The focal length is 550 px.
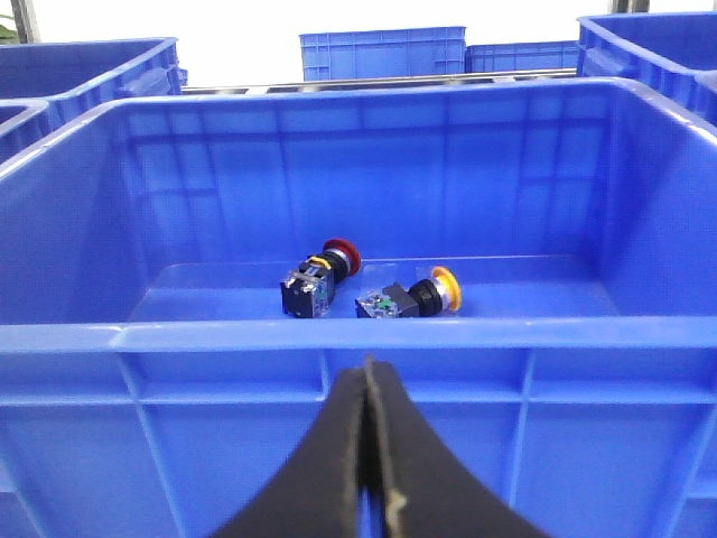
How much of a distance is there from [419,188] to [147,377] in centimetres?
33.2

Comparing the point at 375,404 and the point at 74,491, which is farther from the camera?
the point at 74,491

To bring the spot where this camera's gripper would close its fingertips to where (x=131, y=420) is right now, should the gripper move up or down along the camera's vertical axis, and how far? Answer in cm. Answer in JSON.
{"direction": "down", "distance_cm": 2.8}

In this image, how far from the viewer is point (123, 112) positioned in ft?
1.50

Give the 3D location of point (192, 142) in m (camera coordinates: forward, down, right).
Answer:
(0.472, -0.096, -0.139)

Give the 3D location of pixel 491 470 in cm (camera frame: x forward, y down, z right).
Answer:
(21.5, 8.3, 5.3)

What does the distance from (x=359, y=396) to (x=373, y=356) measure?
0.09 metres

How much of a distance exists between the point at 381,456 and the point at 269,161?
1.375 feet

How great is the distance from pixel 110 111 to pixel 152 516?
0.33 meters

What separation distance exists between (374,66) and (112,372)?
1.37 metres

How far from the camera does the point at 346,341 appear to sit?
0.18 meters

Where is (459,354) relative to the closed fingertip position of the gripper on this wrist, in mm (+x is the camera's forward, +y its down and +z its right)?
(69, 1, 32)

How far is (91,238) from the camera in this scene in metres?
0.41

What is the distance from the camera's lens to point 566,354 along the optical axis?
0.18 meters

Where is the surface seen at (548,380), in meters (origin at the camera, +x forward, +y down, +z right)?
(0.191, 0.043, 0.066)

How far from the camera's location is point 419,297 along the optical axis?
433 mm

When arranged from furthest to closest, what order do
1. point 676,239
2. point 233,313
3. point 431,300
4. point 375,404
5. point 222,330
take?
point 233,313 → point 431,300 → point 676,239 → point 222,330 → point 375,404

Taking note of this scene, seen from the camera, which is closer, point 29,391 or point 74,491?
point 29,391

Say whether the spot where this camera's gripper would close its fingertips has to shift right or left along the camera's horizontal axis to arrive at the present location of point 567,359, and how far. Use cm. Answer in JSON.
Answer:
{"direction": "right", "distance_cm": 6.8}

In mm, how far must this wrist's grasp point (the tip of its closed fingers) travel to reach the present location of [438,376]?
80

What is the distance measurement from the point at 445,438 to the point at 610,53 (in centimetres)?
54.7

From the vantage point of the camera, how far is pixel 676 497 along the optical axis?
21.3cm

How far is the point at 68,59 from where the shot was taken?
77.1cm

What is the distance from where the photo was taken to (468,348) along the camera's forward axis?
0.18 metres

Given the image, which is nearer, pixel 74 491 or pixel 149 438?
pixel 149 438

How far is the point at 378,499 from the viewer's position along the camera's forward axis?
0.09 meters

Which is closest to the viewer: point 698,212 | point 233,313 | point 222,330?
point 222,330
